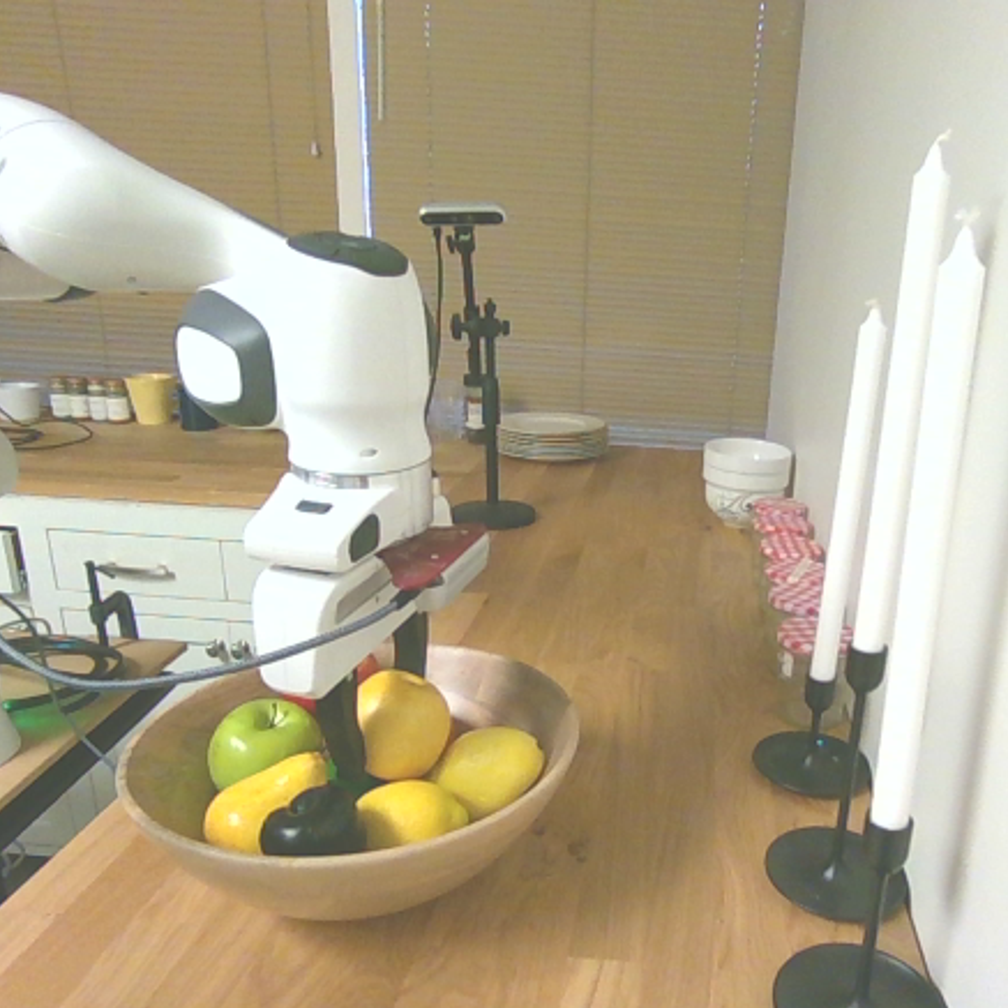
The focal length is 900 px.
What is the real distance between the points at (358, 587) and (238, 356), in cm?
15.3
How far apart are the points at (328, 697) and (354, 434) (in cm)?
16.9
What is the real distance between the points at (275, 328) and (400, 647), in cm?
25.0
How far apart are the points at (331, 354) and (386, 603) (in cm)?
17.1
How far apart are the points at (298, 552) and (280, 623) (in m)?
0.044
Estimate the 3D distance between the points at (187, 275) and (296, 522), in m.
0.301
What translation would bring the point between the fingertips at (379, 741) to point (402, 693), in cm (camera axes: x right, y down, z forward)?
0.9, -3.0, 3.0
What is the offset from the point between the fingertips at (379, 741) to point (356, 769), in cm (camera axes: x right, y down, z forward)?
-0.2, 0.9, -4.8
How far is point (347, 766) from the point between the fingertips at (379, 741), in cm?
5.1
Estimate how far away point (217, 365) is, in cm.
53.7
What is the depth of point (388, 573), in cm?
59.8
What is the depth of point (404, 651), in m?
0.669
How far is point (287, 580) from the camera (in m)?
0.514
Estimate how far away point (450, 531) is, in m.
0.675
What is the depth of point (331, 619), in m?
0.534
